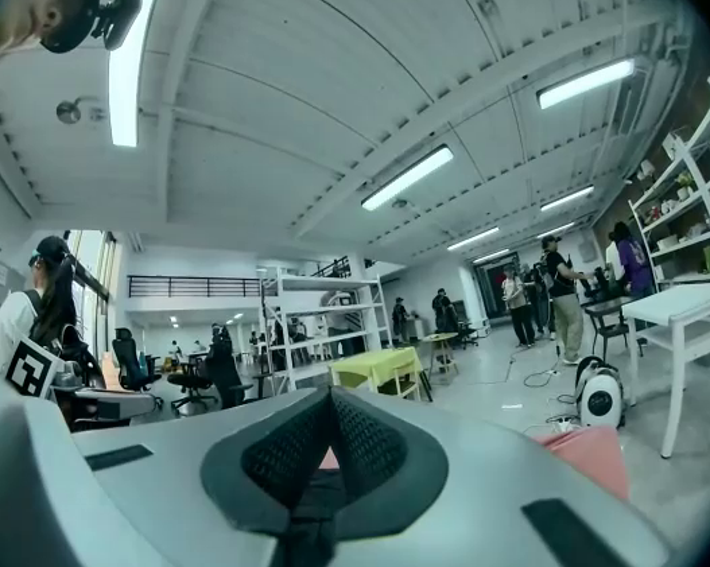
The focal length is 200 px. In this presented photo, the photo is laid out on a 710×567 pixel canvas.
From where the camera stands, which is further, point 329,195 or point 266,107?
point 329,195

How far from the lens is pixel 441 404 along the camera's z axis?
7.019 ft

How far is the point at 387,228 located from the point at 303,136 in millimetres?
2563

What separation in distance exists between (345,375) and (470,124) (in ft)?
10.310

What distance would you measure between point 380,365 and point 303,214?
242.9 cm

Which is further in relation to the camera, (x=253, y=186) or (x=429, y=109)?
(x=253, y=186)

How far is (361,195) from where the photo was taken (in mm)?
2869

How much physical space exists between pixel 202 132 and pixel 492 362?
196.93 inches

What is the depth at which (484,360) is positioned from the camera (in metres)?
3.413

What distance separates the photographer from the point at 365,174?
2.184 metres

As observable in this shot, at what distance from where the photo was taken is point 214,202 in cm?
219.7

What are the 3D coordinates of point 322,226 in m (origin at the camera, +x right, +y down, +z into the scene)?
(-0.560, -1.004, 3.497)

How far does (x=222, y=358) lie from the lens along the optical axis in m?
1.884

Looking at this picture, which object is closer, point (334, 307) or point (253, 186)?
point (253, 186)

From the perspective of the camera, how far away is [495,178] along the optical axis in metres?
2.770

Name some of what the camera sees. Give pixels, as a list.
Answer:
- black strap (286, 554)

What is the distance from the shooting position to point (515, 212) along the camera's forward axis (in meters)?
3.972

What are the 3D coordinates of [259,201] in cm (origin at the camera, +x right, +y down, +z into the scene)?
(-127.2, -112.7, 247.0)
